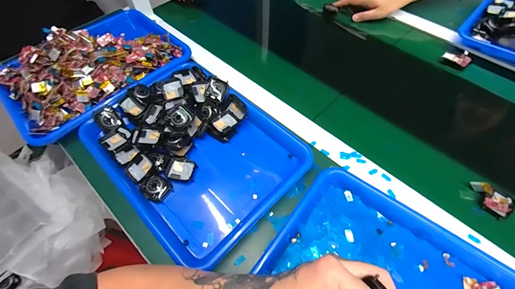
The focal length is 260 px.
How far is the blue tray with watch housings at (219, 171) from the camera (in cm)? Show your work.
Edges: (84, 123), (221, 259)
Real size ≈ 32.1 cm
Apparent size = sqrt((221 - 84)^2 + (259 - 123)^2) = 193 px
Depth = focal length * real size / apparent size = 260 * 32.1 / 193 = 43.2 cm
